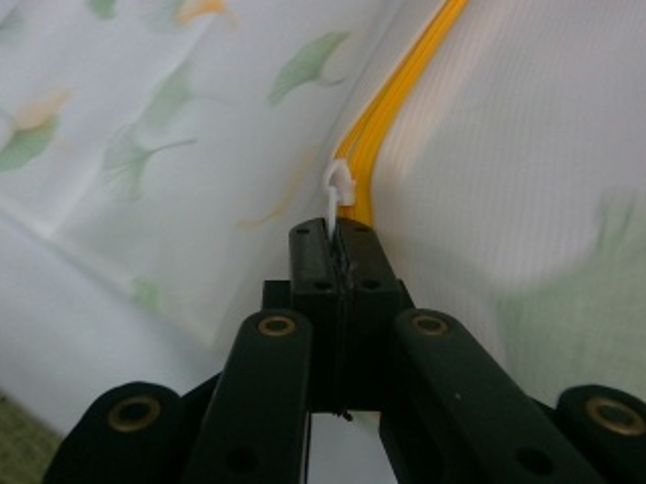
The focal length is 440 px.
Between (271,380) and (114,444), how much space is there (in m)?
0.022

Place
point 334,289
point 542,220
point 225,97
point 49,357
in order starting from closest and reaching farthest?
point 334,289 → point 542,220 → point 49,357 → point 225,97

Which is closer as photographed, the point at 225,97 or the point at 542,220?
the point at 542,220

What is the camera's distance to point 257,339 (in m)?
0.071

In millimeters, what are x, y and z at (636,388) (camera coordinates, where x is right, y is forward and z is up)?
(116, 172, -54)

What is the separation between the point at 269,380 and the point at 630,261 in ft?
0.587

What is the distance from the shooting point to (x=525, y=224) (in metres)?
0.191

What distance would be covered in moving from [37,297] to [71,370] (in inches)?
1.97

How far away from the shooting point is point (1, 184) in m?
0.269

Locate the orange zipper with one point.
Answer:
(394, 111)

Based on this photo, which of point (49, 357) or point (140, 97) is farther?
point (140, 97)

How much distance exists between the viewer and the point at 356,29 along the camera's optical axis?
273 mm

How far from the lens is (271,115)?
0.852 ft

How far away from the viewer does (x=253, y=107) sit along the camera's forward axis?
26.3cm

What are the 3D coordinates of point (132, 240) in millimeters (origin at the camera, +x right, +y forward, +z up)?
(-110, 244, 1)

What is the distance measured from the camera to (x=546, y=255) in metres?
0.187

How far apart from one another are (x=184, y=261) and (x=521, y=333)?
167 mm

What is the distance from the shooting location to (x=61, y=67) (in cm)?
29.4
